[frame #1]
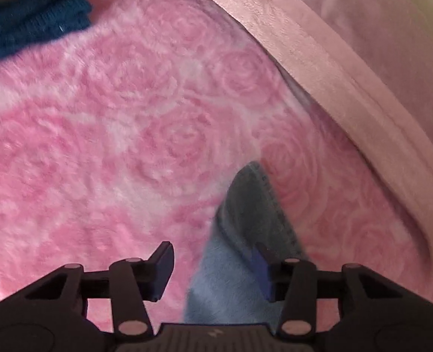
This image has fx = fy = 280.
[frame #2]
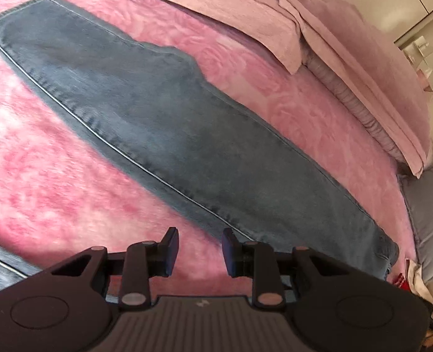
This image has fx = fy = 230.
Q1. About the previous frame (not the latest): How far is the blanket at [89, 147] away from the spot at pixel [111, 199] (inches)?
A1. The distance of the blanket at [89, 147] from the spot at pixel [111, 199] is about 2.1 in.

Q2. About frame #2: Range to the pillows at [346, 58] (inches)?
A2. The range from the camera to the pillows at [346, 58] is 17.7 in.

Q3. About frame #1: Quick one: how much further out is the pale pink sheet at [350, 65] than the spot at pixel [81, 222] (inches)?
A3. Taking the spot at pixel [81, 222] as the reference, the pale pink sheet at [350, 65] is farther away by 3.6 in.

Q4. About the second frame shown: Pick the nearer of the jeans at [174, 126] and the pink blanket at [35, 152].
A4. Comparing the jeans at [174, 126] and the pink blanket at [35, 152], the smaller distance from the camera belongs to the pink blanket.

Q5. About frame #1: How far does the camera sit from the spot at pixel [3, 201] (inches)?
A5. The scene depth at the spot at pixel [3, 201] is 7.4 in.

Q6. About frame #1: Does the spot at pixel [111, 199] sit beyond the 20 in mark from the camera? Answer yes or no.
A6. no

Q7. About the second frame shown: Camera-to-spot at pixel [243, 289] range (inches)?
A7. The range from the camera to the spot at pixel [243, 289] is 8.9 in.

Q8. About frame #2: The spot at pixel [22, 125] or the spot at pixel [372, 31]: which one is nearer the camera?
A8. Depth-wise, of the spot at pixel [22, 125] and the spot at pixel [372, 31], the nearer is the spot at pixel [22, 125].

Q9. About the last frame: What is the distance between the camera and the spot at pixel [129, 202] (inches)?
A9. Seen from the camera, the spot at pixel [129, 202] lies at a depth of 8.3 in.

